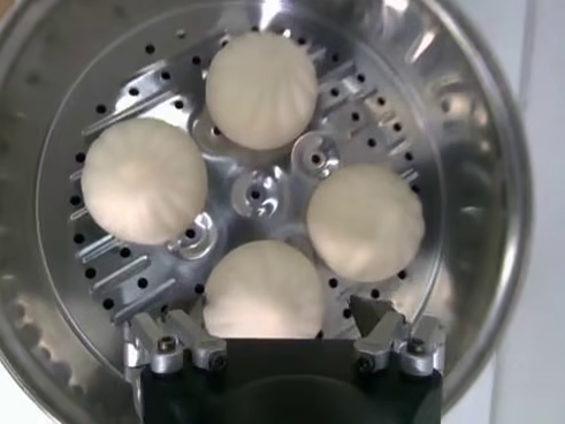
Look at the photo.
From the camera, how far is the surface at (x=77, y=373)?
19.8 centimetres.
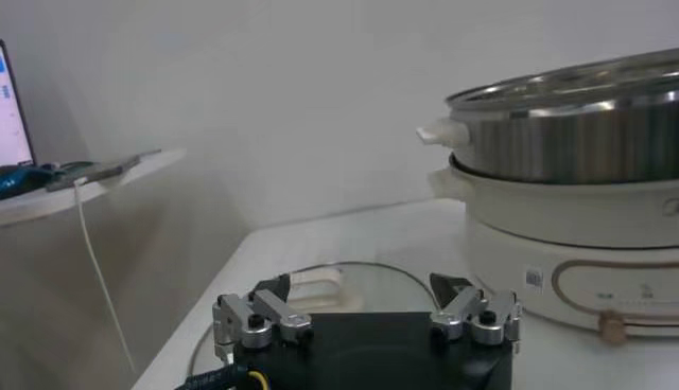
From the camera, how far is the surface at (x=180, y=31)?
67.9 centimetres.
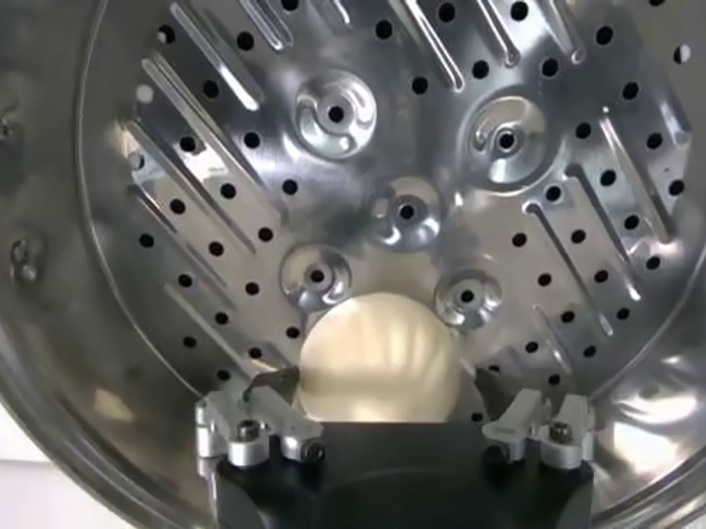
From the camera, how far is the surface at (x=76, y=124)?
19.1 centimetres.
